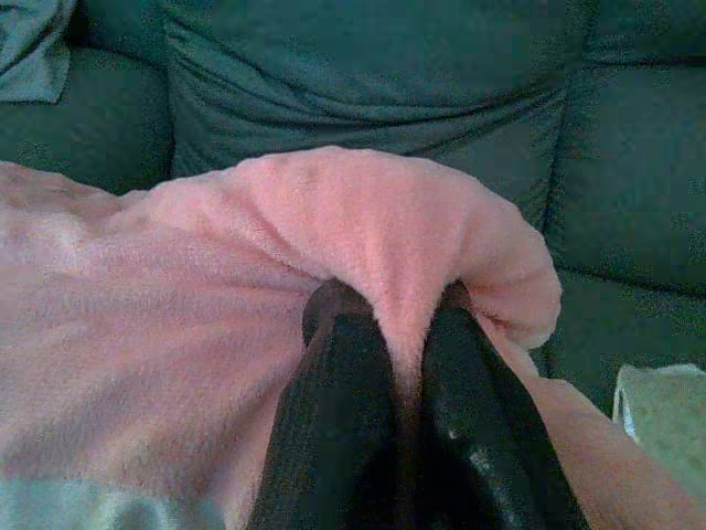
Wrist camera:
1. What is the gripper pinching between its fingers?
A fold of soft pink fabric
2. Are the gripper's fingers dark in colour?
Yes, they're black
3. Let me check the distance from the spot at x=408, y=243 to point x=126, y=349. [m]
0.064 m
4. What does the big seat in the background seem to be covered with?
It seems to be covered in a dark green woven or plush fabric.
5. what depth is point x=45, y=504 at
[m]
0.077 m
